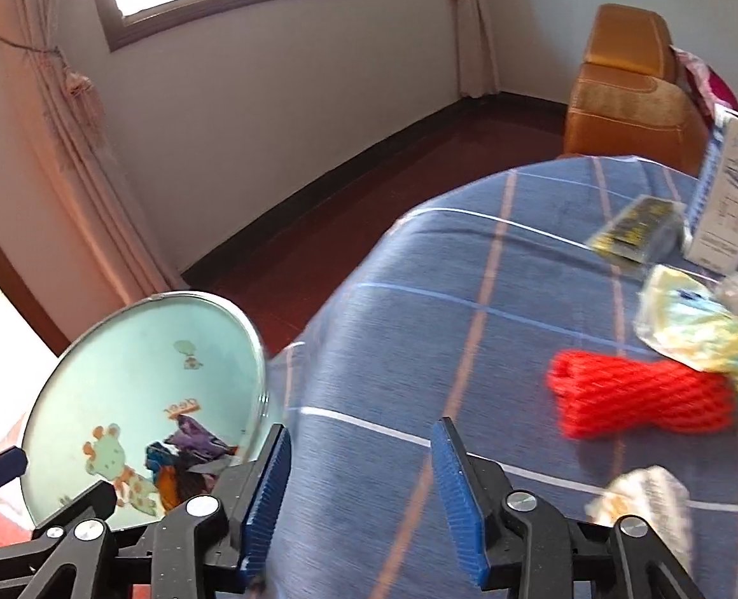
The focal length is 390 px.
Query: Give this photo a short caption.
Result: Open gripper above a blue checked cloth
Query: Which would the camera see as farther away: the dark packet at 635,229 or point 396,74?
Result: point 396,74
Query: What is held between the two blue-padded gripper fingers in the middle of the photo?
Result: Nothing is held between them; they are open with only the blue cloth visible in the gap.
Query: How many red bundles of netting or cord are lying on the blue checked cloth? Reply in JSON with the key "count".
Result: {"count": 1}
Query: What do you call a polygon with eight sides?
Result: A polygon with eight sides is called an octagon.
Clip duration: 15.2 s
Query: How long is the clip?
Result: 15.2 seconds
Query: camera to the spot at 489,322 distance pls
Measure in centimetres. A rough figure will do. Don't use digits.
Result: twenty-two centimetres
